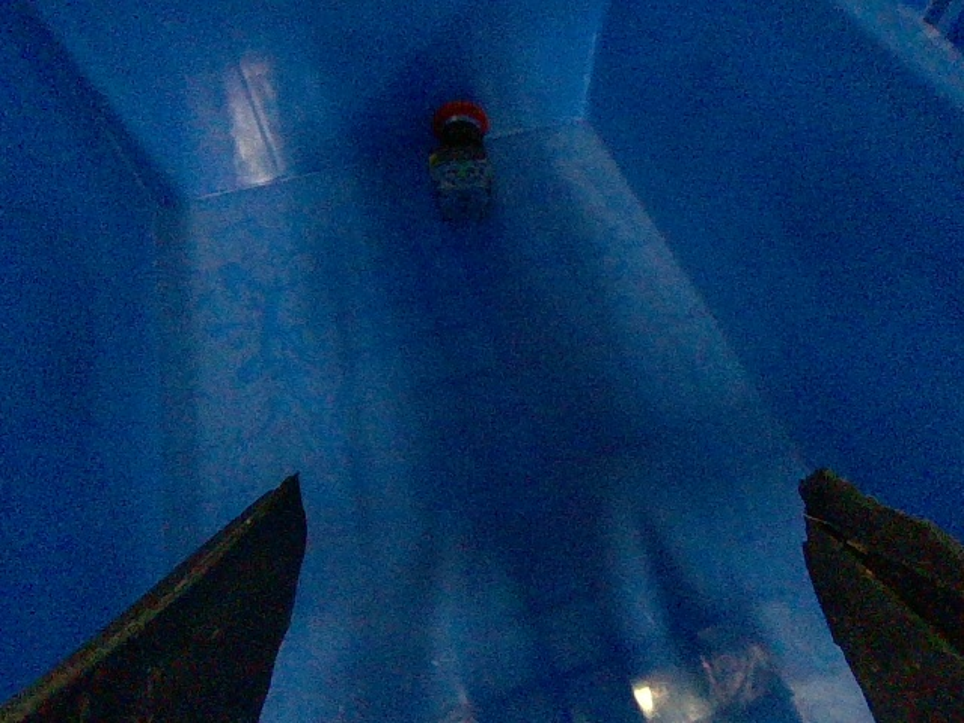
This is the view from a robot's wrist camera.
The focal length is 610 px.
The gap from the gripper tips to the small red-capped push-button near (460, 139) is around 36.0 cm.
